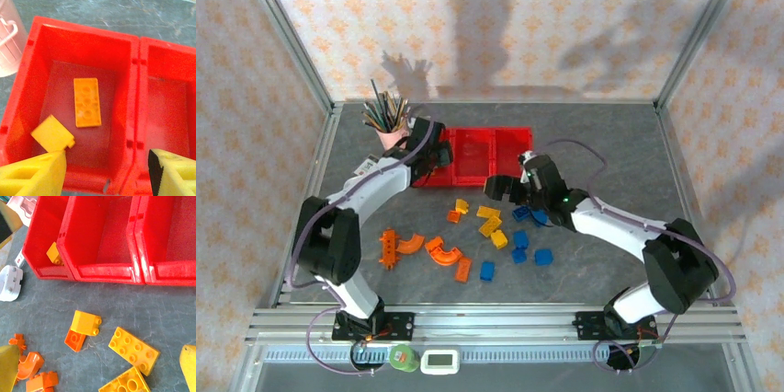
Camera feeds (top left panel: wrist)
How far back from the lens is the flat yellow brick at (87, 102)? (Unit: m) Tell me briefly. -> The flat yellow brick at (87, 102) sits 0.207 m from the camera.
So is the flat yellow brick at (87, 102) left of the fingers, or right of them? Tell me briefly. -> In this image, the flat yellow brick at (87, 102) sits on the gripper's left.
